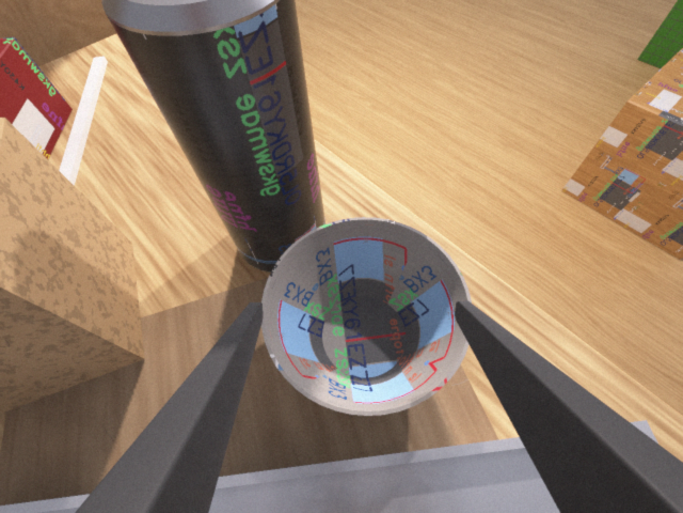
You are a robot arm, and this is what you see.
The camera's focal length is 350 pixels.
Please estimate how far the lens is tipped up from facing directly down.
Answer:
about 31°
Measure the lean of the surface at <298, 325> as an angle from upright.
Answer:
about 26°
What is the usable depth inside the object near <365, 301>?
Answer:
about 1.6 in
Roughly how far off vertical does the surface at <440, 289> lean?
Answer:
about 25°
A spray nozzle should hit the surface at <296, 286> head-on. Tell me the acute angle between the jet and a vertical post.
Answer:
about 65°
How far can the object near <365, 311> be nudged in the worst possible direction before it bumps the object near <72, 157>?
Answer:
about 7.2 in
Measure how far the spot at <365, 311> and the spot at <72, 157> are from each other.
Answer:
about 9.3 in
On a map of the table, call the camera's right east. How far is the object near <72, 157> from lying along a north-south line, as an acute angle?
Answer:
about 7°
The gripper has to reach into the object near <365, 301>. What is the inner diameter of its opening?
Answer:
about 3.2 in
